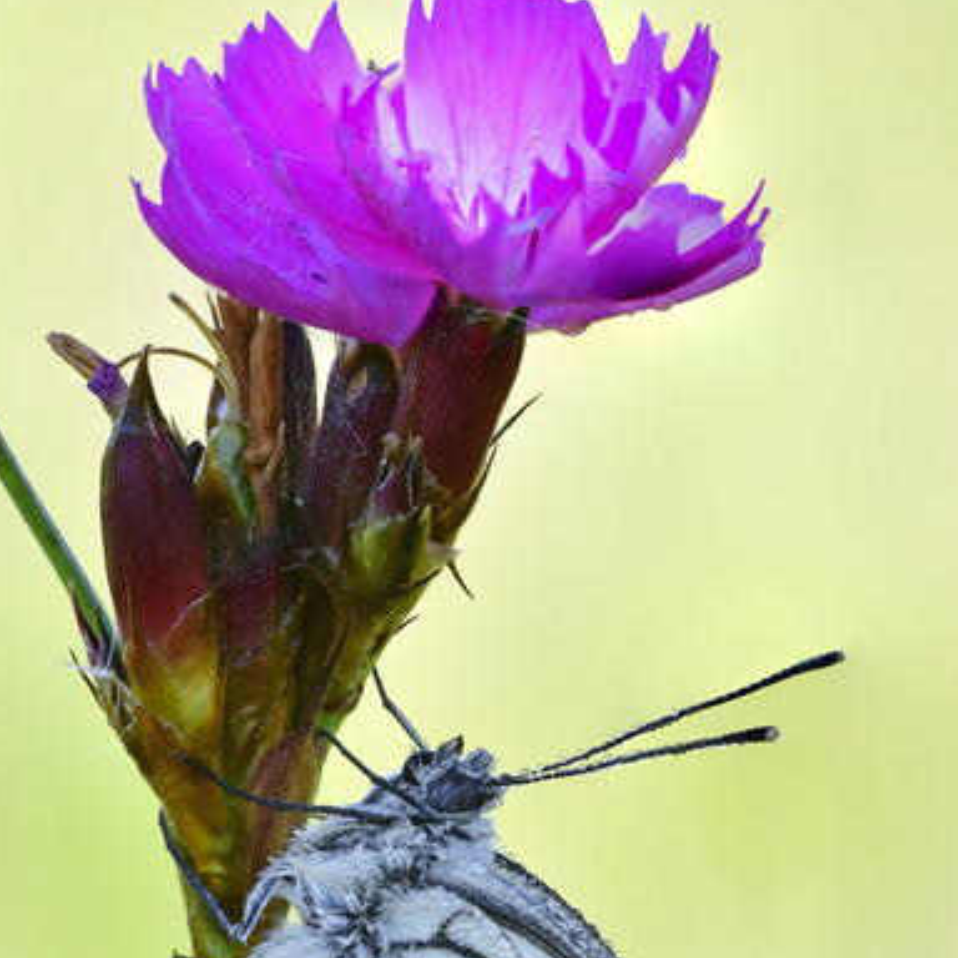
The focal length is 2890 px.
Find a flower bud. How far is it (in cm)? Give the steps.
Pixel: (158, 562)
Edges: (143, 355), (183, 732)
Span in pixels = sqrt((183 - 143)^2 + (732 - 355)^2) = 379 px
Real span ≈ 1.4 cm
Depth = focal length * real span / span in pixels = 2890 * 1.4 / 379 = 10.7 cm
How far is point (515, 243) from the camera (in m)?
0.104
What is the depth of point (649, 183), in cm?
10.5
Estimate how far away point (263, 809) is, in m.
0.111
